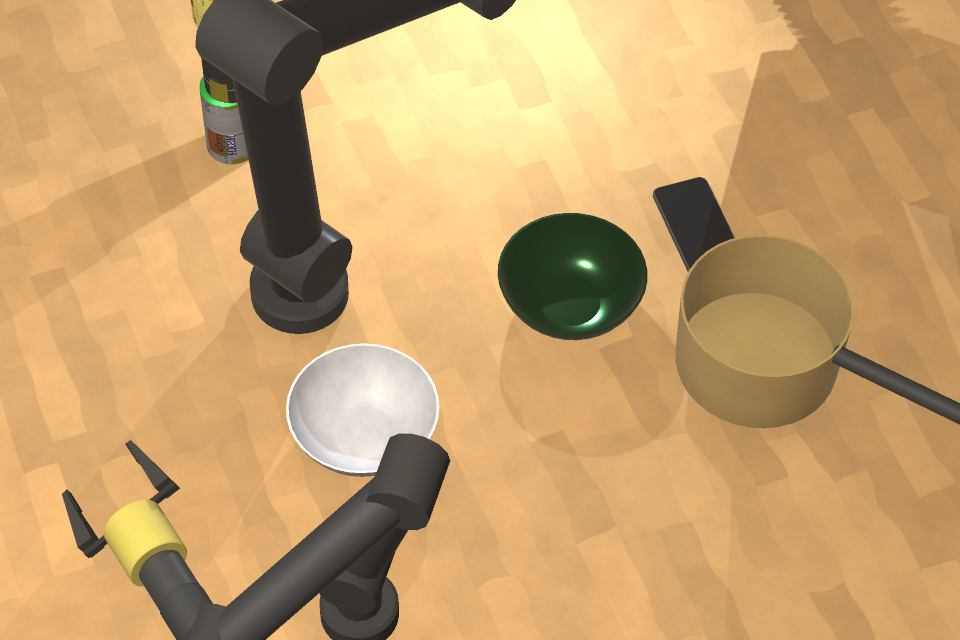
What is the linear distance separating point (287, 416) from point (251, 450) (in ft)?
0.245

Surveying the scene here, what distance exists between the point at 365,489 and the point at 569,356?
0.544 metres

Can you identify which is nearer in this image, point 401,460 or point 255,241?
point 401,460

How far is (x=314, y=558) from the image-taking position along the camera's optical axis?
93.49 inches

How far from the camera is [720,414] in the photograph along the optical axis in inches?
110.58

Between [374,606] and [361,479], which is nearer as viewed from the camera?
[374,606]

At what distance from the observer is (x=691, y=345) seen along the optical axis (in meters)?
2.758

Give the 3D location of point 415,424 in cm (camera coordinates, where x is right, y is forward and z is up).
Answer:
(-7.5, 278.7, -12.1)

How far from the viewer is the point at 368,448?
2.782 meters

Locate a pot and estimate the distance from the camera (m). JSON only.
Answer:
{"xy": [774, 335], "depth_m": 2.879}

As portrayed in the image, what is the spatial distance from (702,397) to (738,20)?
1.999 feet

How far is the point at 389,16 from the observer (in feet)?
8.494

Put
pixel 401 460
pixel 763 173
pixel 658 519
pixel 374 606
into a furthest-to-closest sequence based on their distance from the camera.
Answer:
pixel 763 173 > pixel 658 519 > pixel 374 606 > pixel 401 460

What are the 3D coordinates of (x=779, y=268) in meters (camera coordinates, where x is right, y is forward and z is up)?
(0.358, 2.867, 0.062)

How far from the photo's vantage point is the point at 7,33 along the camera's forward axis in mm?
3136

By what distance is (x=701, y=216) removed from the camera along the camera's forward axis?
2973 millimetres

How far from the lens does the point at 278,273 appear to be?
9.182 ft

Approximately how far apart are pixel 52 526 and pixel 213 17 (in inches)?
25.16
